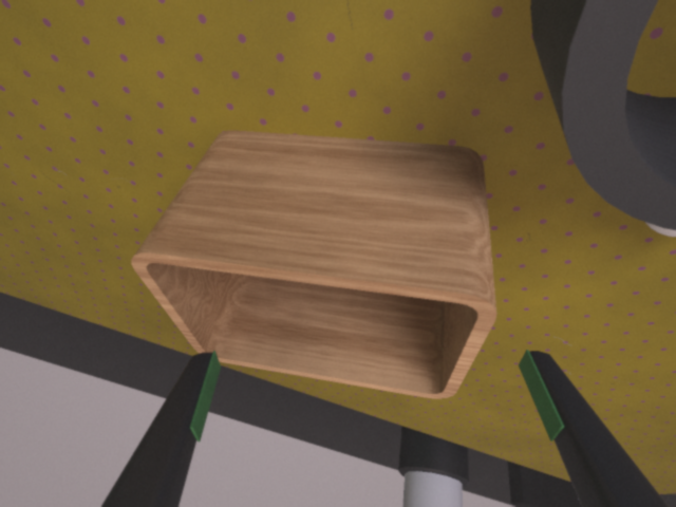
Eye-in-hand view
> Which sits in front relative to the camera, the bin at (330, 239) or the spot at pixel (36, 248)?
The bin at (330, 239)
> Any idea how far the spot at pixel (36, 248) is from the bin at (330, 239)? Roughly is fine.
10 in
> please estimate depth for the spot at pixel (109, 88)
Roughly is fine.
6 in
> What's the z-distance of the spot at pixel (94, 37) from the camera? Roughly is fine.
5 in
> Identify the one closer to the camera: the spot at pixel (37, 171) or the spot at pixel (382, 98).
The spot at pixel (382, 98)
